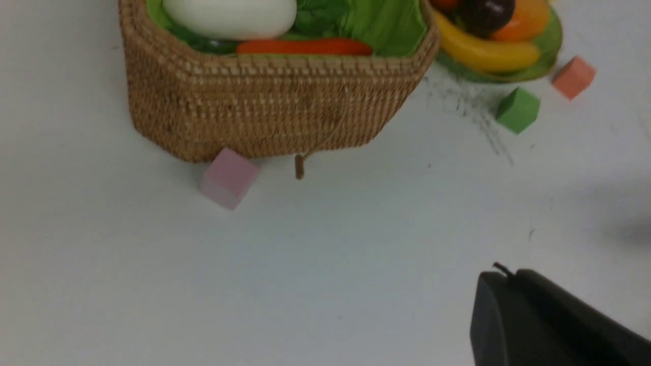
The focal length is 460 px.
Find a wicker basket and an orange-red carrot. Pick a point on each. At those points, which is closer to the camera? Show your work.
Wicker basket: pixel (267, 105), depth ≈ 36.4 cm
Orange-red carrot: pixel (326, 46), depth ≈ 47.5 cm
Comparison: 36.4 < 47.5
Closer: wicker basket
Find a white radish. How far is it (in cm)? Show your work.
Position in the image: (222, 19)
Edge pixels: (174, 20), (294, 20)
Size in pixels = 294 - 174 = 120 px
Actual size ≈ 11.8 cm
Depth = focal length * actual size / size in pixels = 460 * 11.8 / 120 = 45.2 cm
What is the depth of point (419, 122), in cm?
55.9
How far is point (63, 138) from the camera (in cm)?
39.7
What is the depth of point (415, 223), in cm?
48.2
